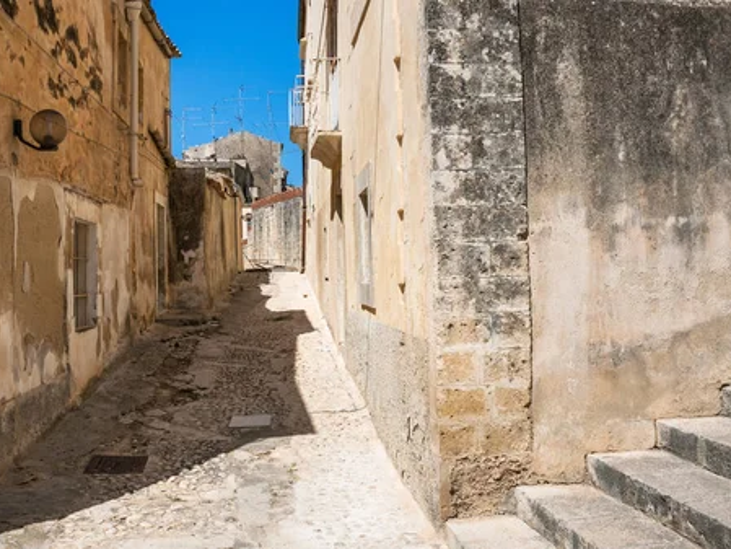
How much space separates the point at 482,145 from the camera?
13.5 feet

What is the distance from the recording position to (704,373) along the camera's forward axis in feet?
14.3

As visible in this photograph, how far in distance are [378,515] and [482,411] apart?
114cm

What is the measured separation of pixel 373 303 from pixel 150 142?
22.0ft

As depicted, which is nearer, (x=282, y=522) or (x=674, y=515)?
(x=674, y=515)

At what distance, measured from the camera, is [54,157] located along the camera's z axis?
6.46 m

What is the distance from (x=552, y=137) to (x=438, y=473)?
2133 millimetres

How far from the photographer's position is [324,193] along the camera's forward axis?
12819 mm

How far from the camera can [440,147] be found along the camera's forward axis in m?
4.08

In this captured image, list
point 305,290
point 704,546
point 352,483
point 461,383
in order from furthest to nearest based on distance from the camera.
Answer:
1. point 305,290
2. point 352,483
3. point 461,383
4. point 704,546

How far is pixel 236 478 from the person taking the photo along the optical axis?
17.7 feet

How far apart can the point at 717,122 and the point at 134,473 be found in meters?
4.93

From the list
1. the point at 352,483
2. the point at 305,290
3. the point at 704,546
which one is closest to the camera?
the point at 704,546

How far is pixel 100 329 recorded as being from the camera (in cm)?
805

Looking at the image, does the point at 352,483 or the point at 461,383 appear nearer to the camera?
the point at 461,383

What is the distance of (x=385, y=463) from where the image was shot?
5660mm

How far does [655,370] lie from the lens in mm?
4302

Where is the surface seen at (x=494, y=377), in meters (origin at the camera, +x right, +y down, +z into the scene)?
(0.76, 0.61, 4.10)

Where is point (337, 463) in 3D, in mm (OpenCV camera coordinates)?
(-232, 1578, 5730)

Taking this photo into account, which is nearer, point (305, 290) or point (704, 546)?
point (704, 546)

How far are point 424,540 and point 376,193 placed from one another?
3.04 m

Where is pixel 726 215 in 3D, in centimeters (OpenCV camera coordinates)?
(227, -37, 437)

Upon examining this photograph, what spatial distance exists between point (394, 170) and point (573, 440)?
2.22 m
